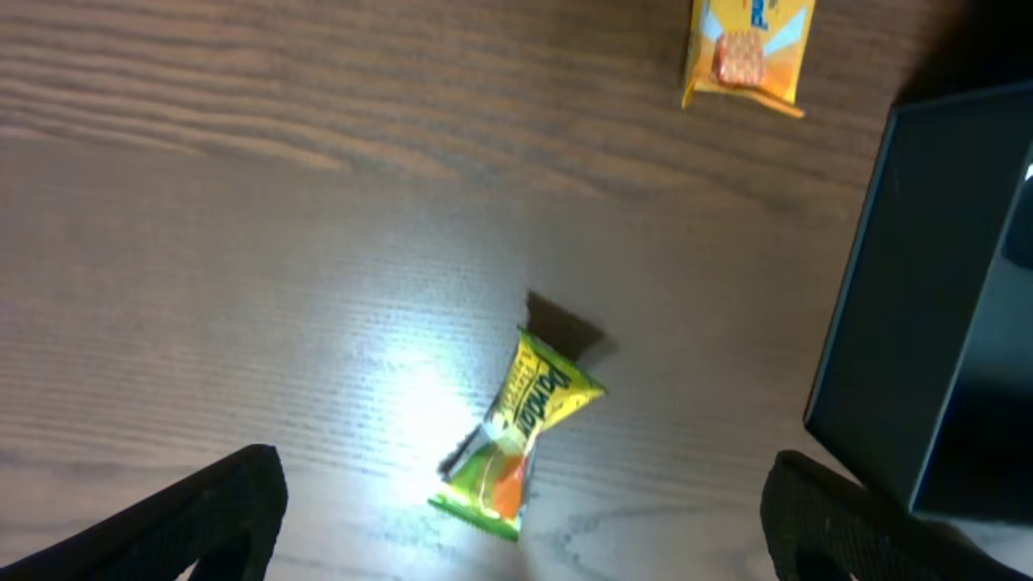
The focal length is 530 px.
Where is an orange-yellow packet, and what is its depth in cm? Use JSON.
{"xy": [748, 33], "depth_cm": 23.1}
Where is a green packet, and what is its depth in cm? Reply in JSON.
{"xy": [546, 389], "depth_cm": 26.4}
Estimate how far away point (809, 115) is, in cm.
26.6
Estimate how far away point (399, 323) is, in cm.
29.2
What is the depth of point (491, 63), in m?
0.261
